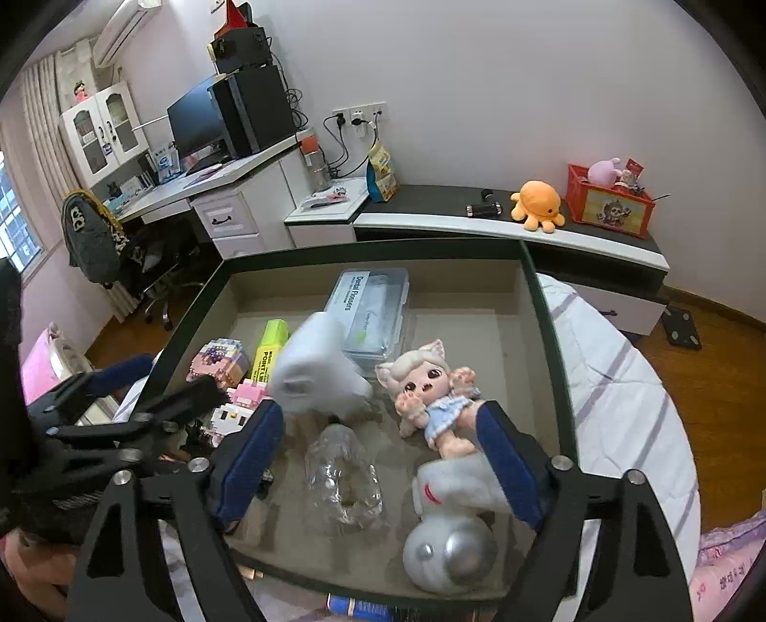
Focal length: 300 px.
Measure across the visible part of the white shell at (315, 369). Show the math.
True size ≈ 5.8 cm
Endpoints: (288, 341), (354, 409)
Size in the image = √((354 - 288)² + (409 - 341)²) = 95 px
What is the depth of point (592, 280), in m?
0.81
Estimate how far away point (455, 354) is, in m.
0.21
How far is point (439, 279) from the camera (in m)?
0.24
